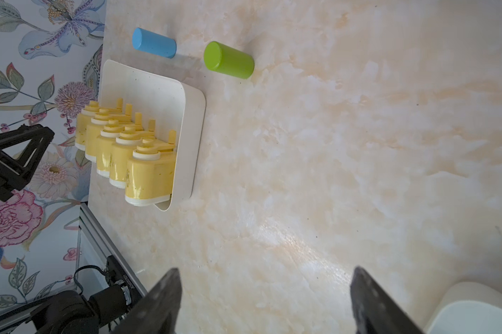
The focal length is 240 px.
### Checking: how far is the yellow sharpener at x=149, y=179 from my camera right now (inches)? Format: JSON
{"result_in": 13.1}

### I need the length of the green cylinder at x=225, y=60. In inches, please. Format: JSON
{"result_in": 2.4}

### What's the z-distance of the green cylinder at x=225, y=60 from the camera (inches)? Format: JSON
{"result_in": 10.1}

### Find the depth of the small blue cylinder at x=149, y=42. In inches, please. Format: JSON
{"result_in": 13.9}

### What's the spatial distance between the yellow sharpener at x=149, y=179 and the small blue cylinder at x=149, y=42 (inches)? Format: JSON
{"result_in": 7.5}

